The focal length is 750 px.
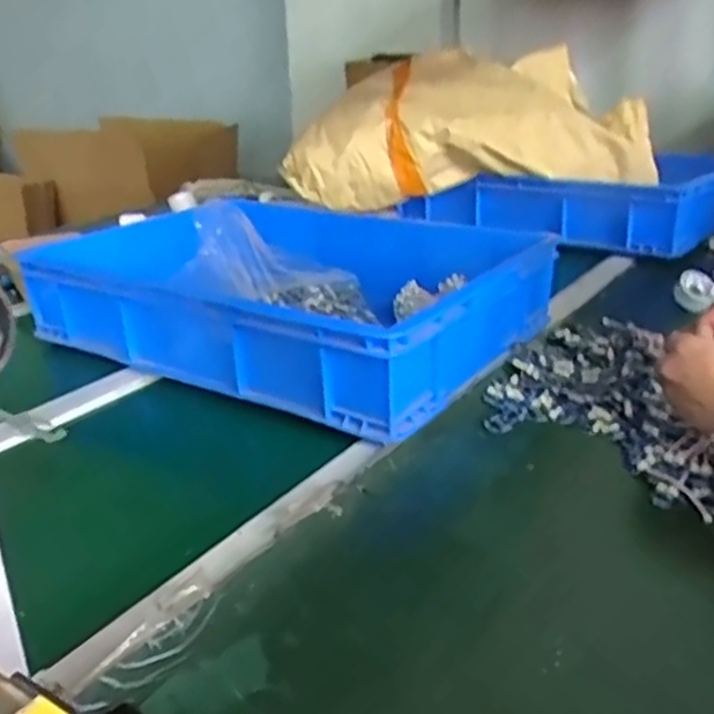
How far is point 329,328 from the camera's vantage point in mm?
705

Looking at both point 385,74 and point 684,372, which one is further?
point 385,74

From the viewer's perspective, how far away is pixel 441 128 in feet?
4.340

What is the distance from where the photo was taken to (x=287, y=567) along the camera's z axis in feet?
1.774

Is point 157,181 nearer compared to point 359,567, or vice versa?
point 359,567

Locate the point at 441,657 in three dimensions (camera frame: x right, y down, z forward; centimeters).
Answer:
(5.6, 19.8, 49.2)

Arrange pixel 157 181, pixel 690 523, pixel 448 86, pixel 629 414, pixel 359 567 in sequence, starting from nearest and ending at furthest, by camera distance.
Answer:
pixel 359 567, pixel 690 523, pixel 629 414, pixel 448 86, pixel 157 181

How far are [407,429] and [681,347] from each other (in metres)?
0.259

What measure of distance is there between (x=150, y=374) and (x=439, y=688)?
536mm

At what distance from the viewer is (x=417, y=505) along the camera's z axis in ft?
2.076

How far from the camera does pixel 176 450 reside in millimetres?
948

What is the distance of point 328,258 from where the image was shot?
1.061 metres

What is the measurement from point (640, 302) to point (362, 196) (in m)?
0.530

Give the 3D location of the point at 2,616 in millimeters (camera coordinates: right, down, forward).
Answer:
(-188, 138, 397)

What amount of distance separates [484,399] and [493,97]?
2.389ft

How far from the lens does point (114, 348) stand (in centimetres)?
91.9

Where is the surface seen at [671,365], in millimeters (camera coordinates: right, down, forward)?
(274, 8, 651)

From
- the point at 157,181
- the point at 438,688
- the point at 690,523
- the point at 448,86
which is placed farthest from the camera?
the point at 157,181

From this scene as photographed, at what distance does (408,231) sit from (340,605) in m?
0.646

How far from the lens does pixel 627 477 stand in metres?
0.676

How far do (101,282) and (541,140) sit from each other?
0.814 m

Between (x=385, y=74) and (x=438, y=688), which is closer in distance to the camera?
(x=438, y=688)

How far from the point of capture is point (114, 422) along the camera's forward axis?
950 mm
